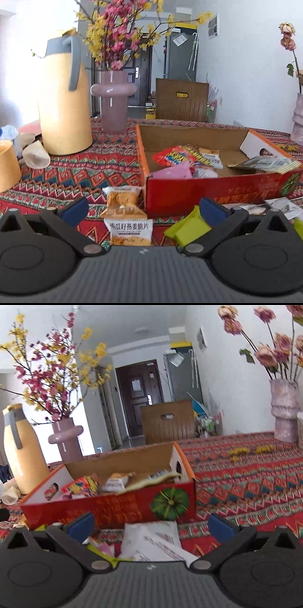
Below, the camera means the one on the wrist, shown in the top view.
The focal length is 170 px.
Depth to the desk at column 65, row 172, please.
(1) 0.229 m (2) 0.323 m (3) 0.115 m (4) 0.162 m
2

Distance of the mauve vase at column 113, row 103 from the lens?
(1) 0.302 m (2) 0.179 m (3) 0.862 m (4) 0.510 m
4

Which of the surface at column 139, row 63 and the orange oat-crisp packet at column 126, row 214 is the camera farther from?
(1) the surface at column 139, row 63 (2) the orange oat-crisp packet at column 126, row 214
1

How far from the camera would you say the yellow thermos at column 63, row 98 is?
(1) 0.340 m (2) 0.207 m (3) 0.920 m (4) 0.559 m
1

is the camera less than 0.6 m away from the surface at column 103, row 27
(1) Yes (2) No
1

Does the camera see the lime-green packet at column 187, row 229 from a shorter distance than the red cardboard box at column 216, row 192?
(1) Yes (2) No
1

